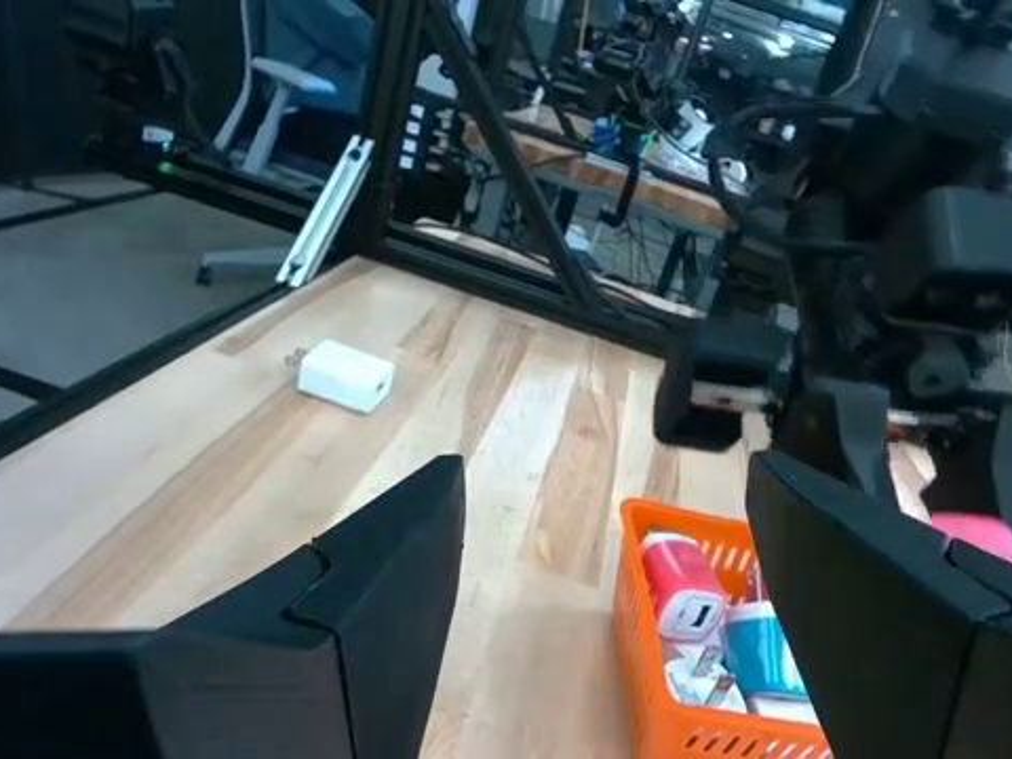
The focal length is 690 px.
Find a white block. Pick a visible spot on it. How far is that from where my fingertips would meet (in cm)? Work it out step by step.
Where the fingertips would meet: pixel (624, 489), depth: about 10.9 cm
White block: pixel (342, 376), depth: about 41.1 cm
Ahead = object depth - fingertip depth = 41.1 - 10.9 = 30.2 cm
Right of the fingertips: about -13.9 cm
Down from the fingertips: about -1.6 cm
Distance = sqrt(ahead^2 + right^2 + down^2) = sqrt(30.2^2 + (-13.9)^2 + (-1.6)^2) = 33.3 cm
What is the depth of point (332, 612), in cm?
6.1
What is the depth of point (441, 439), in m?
0.420
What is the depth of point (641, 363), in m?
0.620
